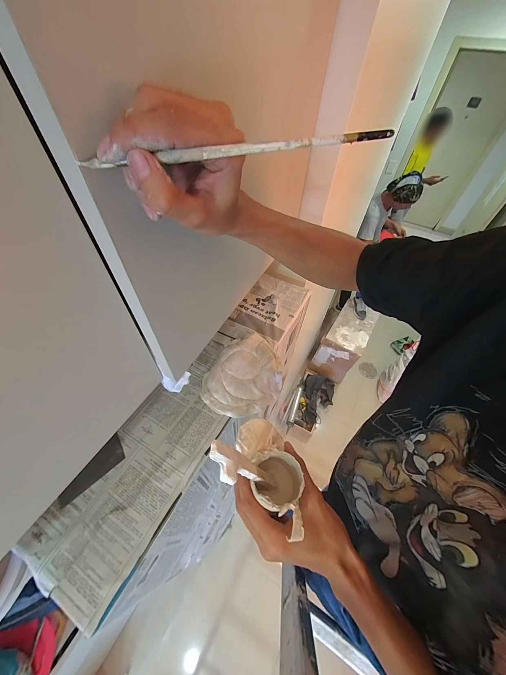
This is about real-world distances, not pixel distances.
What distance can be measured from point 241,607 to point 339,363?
1.790 m

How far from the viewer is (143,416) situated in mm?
445

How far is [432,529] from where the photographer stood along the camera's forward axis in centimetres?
26.4

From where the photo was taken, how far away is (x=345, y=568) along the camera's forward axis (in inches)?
9.44

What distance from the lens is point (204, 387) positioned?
0.459 metres

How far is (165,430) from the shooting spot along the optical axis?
1.412 feet

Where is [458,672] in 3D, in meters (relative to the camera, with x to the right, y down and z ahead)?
(0.175, 0.287, 0.208)

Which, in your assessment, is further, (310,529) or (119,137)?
(310,529)

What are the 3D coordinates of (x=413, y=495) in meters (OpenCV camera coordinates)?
(0.202, 0.200, 0.306)

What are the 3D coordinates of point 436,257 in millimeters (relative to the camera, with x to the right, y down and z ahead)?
(206, -90, 272)

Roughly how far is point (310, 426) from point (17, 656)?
1.847 metres

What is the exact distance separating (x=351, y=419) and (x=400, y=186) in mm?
1958

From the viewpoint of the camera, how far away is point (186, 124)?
13.8 cm

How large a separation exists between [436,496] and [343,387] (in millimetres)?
2300

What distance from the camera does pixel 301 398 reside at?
222.7cm

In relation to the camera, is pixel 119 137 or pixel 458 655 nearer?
pixel 119 137

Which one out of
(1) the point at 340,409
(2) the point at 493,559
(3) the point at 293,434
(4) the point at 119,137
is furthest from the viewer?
(1) the point at 340,409

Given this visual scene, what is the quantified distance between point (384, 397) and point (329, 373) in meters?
0.539

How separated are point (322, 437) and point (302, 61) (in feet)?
7.382

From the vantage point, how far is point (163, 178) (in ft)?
0.478

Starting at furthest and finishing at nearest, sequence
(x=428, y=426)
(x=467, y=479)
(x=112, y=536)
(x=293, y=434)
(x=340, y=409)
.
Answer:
(x=340, y=409) → (x=293, y=434) → (x=112, y=536) → (x=428, y=426) → (x=467, y=479)

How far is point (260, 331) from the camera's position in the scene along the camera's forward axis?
0.563 metres

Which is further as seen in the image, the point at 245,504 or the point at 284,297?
the point at 284,297
